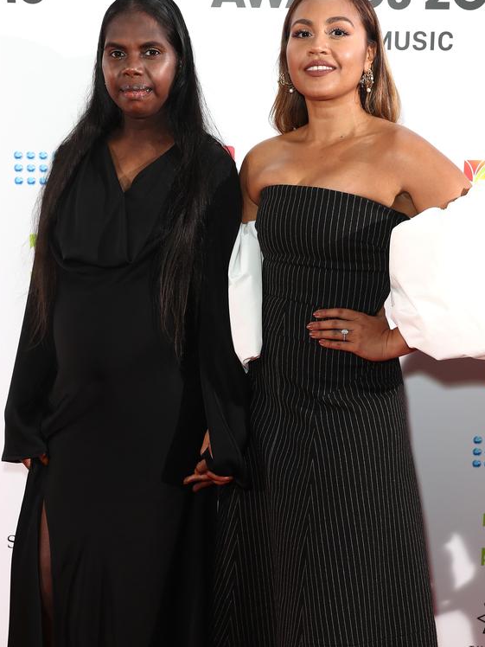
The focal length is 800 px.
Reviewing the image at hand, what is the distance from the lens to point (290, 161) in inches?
70.1

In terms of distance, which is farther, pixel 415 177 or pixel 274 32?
pixel 274 32

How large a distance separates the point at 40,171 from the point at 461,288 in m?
1.27

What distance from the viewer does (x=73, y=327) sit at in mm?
1723

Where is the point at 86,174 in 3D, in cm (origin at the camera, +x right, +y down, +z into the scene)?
(-34, -33, 177)

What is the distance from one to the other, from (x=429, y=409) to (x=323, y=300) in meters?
0.84

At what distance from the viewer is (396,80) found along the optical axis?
2.20 metres

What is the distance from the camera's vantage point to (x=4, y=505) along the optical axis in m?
2.44

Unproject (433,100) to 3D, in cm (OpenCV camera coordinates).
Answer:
(53, -61, 220)

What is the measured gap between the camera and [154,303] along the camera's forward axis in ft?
5.56

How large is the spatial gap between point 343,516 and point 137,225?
2.44 feet

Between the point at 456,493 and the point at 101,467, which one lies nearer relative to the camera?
the point at 101,467

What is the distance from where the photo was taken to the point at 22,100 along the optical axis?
87.8 inches

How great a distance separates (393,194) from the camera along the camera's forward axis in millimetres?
1655

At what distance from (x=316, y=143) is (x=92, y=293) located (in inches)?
23.4

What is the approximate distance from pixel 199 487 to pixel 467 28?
4.61 ft

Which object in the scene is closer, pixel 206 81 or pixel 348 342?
pixel 348 342

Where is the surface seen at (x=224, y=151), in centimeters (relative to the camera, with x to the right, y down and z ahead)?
(-4, -38, 179)

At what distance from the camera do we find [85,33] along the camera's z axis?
2180 mm

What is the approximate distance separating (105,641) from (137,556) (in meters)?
0.21

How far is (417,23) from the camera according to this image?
7.10 feet
